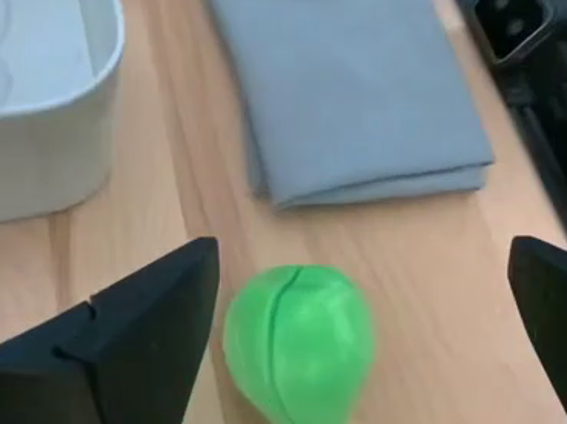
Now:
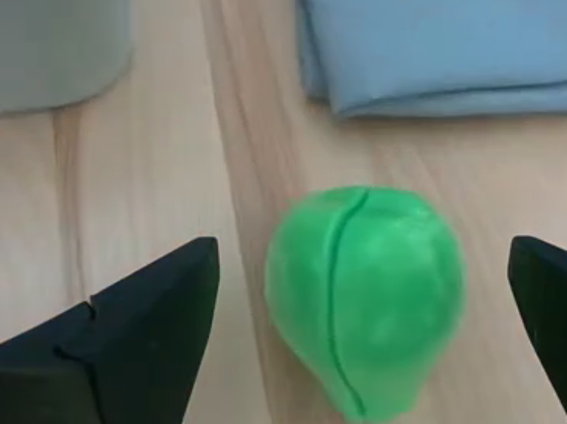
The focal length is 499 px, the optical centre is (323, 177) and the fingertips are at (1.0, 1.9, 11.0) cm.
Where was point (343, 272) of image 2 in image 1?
[279, 333]
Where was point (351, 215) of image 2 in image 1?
[284, 290]
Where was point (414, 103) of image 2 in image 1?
[339, 193]
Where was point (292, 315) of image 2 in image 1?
[245, 371]
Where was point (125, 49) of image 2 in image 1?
[106, 163]
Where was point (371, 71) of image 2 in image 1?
[303, 169]
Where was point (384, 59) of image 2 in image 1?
[314, 159]
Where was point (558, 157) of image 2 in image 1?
[458, 226]
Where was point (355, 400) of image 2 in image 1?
out of view
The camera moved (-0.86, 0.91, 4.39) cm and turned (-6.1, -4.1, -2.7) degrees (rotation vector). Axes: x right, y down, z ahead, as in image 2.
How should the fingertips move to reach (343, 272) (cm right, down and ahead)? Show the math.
Same point in image 1: (279, 333)
Lens distortion: small
Corrected for the turn = (279, 333) rotated by (6.1, 4.1, 2.7) degrees = (310, 275)
Disparity in x = 310 - 343 = -33 px
Pixels from centre = 310 - 323 = -13 px
Depth = (focal length * move right - pixels from centre * move ahead) / disparity = (499 * (-0.86) - (-13) * 4.39) / (-33) = (-429.14 - (-57.07)) / (-33) = -372.07 / (-33) = 11.3 cm
Right of the camera = (x - centre x) * depth / focal length = (343 - 323) * 11.3 / 499 = 0.5 cm
Down from the camera = (y - centre y) * depth / focal length = (272 - 177) * 11.3 / 499 = 2.2 cm
From the fingertips = (right, down, depth) - fingertips = (0.5, 2.2, 11.3) - (1.0, 1.9, 11.0) = (-0.5, 0.3, 0.3) cm
Between the fingers? yes
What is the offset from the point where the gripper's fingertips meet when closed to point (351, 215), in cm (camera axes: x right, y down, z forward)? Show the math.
Same point in image 1: (284, 290)
Lens distortion: small
Corrected for the turn = (284, 290) rotated by (6.1, 4.1, 2.7) degrees = (316, 234)
Disparity in x = 316 - 351 = -35 px
Pixels from centre = 316 - 323 = -7 px
Depth = (focal length * move right - pixels from centre * move ahead) / disparity = (499 * (-0.86) - (-7) * 4.39) / (-35) = (-429.14 - (-30.73)) / (-35) = -398.41 / (-35) = 11.4 cm
Right of the camera = (x - centre x) * depth / focal length = (351 - 323) * 11.4 / 499 = 0.6 cm
Down from the camera = (y - centre y) * depth / focal length = (215 - 177) * 11.4 / 499 = 0.9 cm
From the fingertips = (right, down, depth) - fingertips = (0.6, 0.9, 11.4) - (1.0, 1.9, 11.0) = (-0.4, -1.0, 0.4) cm
Between the fingers? maybe
